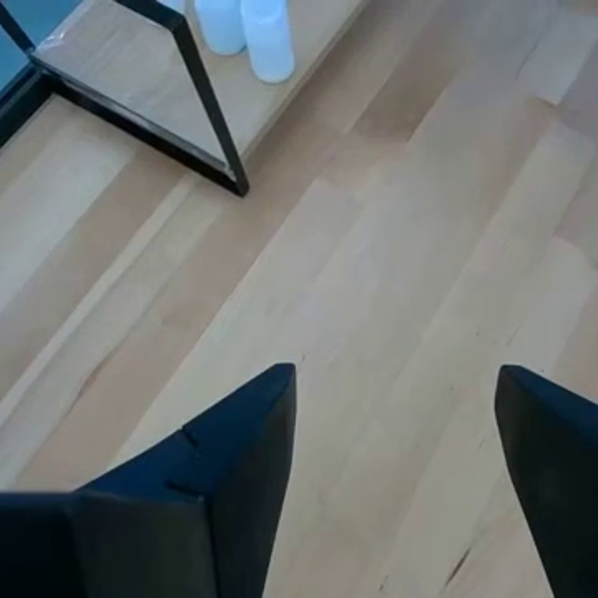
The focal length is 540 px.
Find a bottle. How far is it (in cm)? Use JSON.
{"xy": [266, 49], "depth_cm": 38.8}
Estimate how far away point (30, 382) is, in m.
0.391
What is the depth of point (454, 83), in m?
0.474
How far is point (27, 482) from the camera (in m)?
0.371
